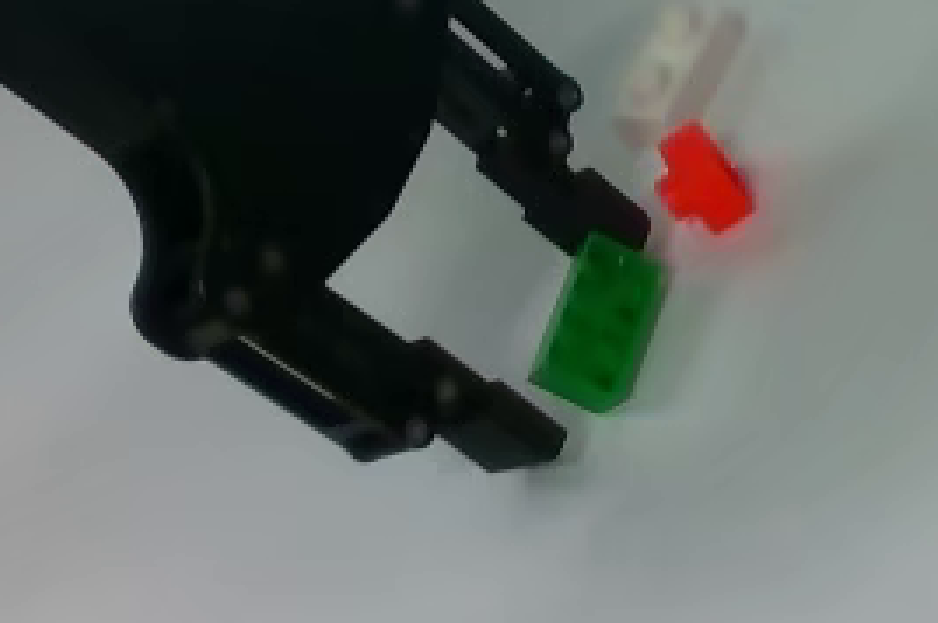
Query: Planning a pinch grasp on the green block: how wide is it? Use m.
Result: Approximately 0.019 m.
Query: depth of the green block
Use m.
Result: Approximately 0.397 m.
